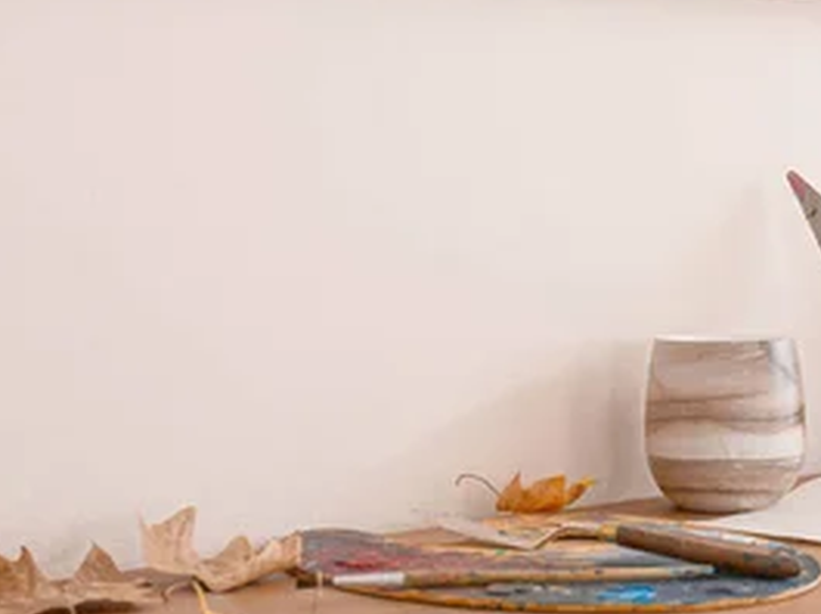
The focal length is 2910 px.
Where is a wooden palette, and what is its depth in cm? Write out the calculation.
Position in the image: (549, 575)
Edges: (308, 556), (803, 593)
Size in the image = sqrt((803 - 308)**2 + (593 - 556)**2) = 496 px
Physical size ~ 23.3 cm
Depth = focal length * physical size / size in the image = 2910 * 23.3 / 496 = 136.7 cm
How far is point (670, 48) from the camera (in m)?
1.657
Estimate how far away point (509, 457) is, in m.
1.567
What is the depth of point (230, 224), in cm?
146.4
